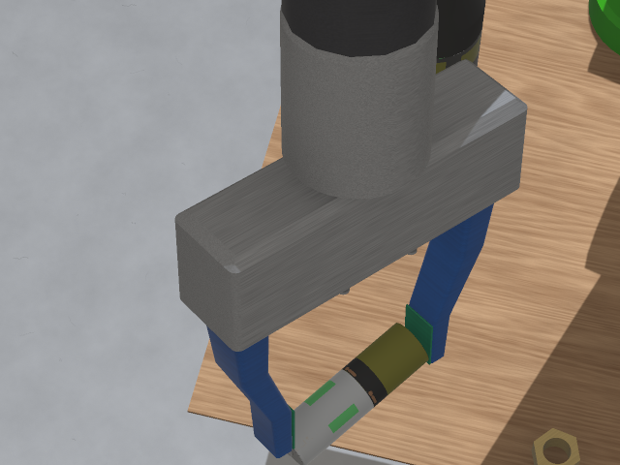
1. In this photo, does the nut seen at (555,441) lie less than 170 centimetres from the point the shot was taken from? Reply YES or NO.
YES
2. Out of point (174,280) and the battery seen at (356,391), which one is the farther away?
point (174,280)
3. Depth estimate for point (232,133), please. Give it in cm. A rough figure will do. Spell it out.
two hundred forty-five centimetres
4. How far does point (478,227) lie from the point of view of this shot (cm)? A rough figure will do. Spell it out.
eighty-five centimetres
